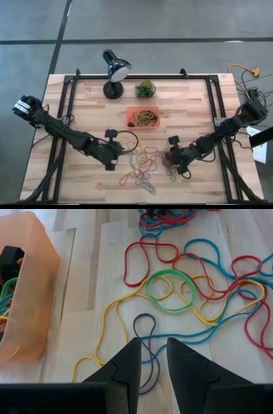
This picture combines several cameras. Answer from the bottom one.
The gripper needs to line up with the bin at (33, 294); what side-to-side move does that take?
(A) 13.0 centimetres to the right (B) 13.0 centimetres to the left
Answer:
(B) 13.0 centimetres to the left
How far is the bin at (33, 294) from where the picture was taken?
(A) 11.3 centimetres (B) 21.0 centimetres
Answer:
(B) 21.0 centimetres
